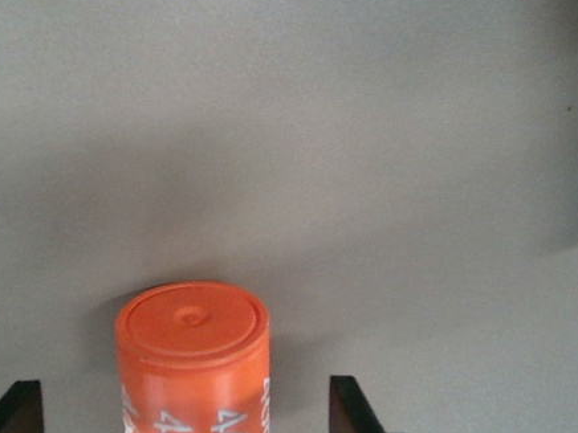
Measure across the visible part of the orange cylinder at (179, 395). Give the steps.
Actual size ≈ 4.3 cm
Edge pixels: (122, 395), (268, 395)
Size in the image = 268 - 122 = 146 px
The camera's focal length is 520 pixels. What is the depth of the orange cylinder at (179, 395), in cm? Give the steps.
Depth = focal length × actual size / size in the image = 520 × 4.3 / 146 = 15.3 cm
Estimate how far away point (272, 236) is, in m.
0.17
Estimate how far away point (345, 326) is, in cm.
18.6
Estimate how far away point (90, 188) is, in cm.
15.9
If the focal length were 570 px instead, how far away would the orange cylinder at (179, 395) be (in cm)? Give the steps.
Depth = focal length × actual size / size in the image = 570 × 4.3 / 146 = 16.8 cm
